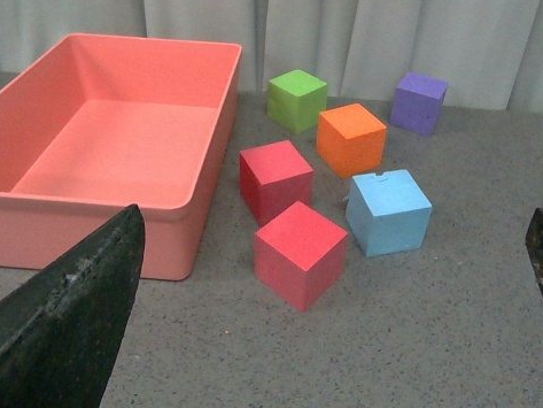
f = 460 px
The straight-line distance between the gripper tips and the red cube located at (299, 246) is 295 mm.
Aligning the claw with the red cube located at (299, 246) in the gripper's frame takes 2 mm left and 206 mm down.
